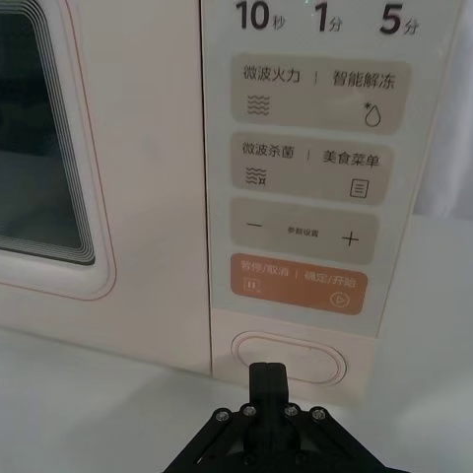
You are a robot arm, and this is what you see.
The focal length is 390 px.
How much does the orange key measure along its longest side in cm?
5.8 cm
